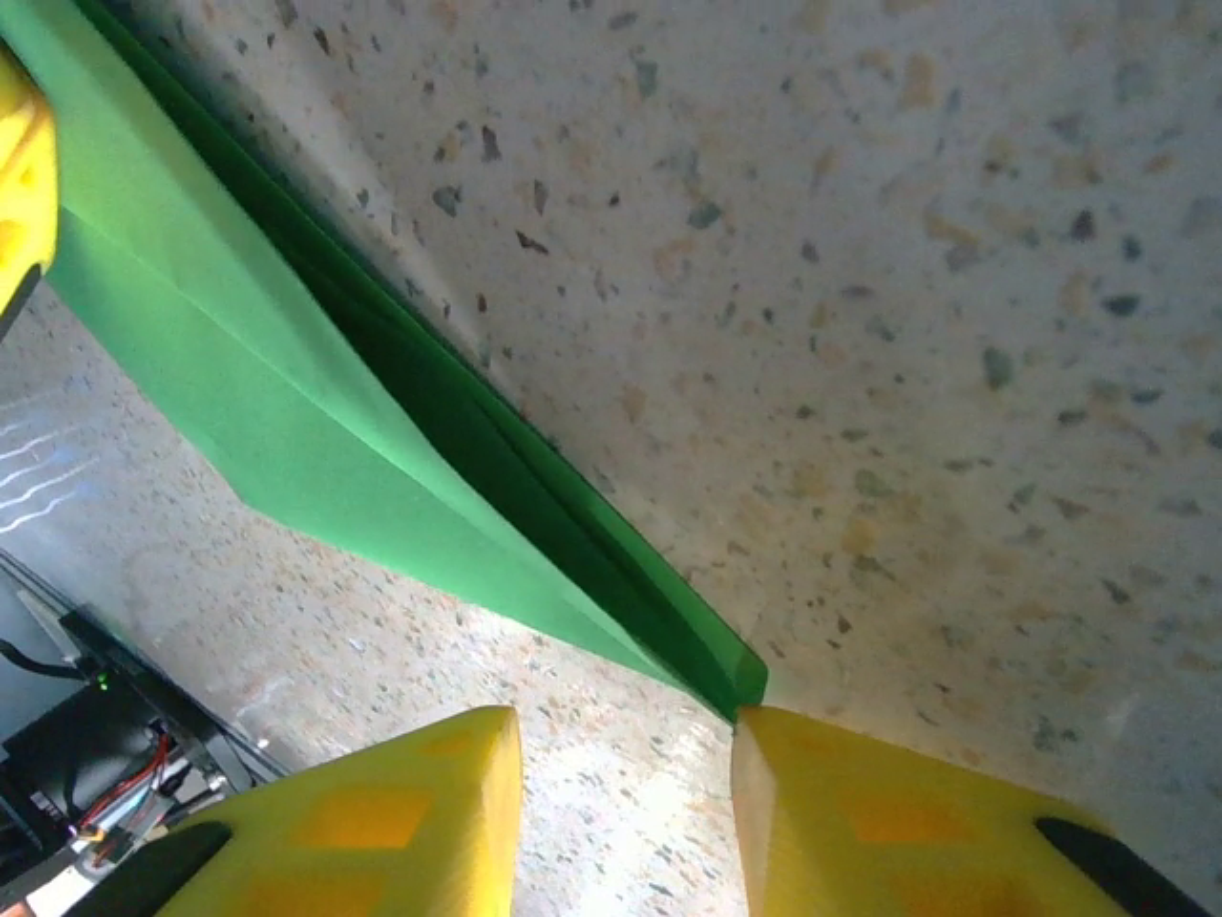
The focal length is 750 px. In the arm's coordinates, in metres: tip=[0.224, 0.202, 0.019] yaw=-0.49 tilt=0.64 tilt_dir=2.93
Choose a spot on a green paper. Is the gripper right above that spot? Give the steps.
Green paper: pixel (287, 362)
Going straight down, the gripper lands at: (668, 689)
Error right in the picture ≈ -0.068 m
Error up in the picture ≈ 0.030 m
Picture right, in the arm's axes = (cos(yaw), sin(yaw)) = (cos(-0.49), sin(-0.49)) = (0.882, -0.471)
Picture up, in the arm's axes = (-sin(yaw), cos(yaw)) = (0.471, 0.882)
Move = error right · picture right + error up · picture up = -0.068 · (0.882, -0.471) + 0.030 · (0.471, 0.882) = (-0.046, 0.058) m
New position = tip + move = (0.224, 0.202) + (-0.046, 0.058) = (0.178, 0.260) m
Distance to move = √((-0.046)² + 0.058²) = 0.074 m
Lined up (within 0.02 m)? 0.074 ≥ 0.02, so no
